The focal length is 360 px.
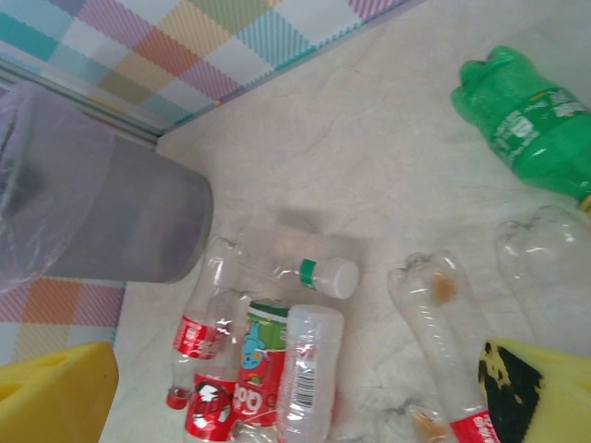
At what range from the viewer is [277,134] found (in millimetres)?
545

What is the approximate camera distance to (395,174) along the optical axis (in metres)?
0.385

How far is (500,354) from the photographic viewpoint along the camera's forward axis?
84 millimetres

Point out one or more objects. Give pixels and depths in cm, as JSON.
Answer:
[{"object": "green bottle", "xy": [536, 129], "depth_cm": 24.4}]

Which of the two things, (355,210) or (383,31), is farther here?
(383,31)

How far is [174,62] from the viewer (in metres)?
0.634

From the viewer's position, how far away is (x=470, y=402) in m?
0.249

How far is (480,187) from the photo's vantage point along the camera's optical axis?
12.63 inches

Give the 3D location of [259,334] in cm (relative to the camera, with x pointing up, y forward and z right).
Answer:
(-11.7, 37.8, -3.4)

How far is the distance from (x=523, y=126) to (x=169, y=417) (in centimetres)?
59.0

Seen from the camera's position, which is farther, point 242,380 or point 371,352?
point 242,380

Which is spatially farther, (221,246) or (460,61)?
(221,246)

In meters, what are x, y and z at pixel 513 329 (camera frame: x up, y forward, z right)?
(-0.082, 0.277, 0.171)

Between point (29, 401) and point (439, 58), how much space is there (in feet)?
1.416

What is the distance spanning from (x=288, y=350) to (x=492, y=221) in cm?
21.9

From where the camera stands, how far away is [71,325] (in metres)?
0.747

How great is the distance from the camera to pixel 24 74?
0.704 meters

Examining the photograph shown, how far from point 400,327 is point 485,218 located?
124 millimetres
